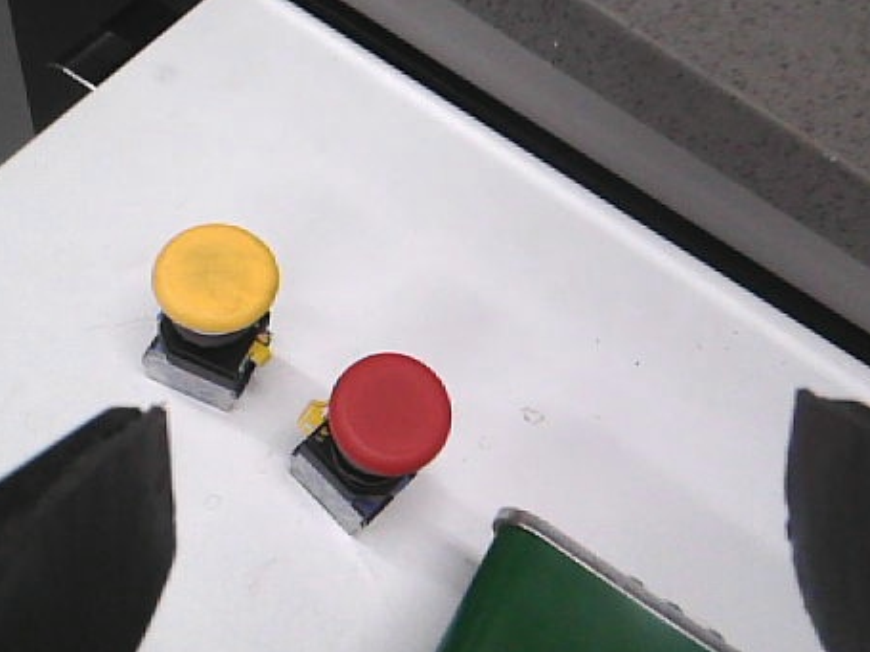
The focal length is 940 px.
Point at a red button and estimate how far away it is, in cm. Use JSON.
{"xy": [391, 410], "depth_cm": 28.6}
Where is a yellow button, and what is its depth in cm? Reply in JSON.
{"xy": [217, 272], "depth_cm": 29.5}
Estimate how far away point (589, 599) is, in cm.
27.8
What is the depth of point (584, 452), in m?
0.377
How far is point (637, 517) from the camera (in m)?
0.368
